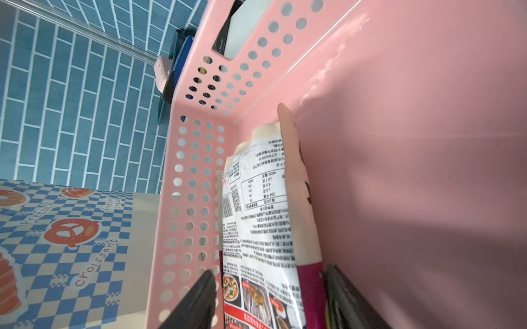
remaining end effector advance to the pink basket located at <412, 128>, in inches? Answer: 1.0 in or so.
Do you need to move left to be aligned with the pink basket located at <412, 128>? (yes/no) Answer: No.
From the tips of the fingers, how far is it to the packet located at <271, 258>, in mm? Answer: I'd put it at 9 mm.
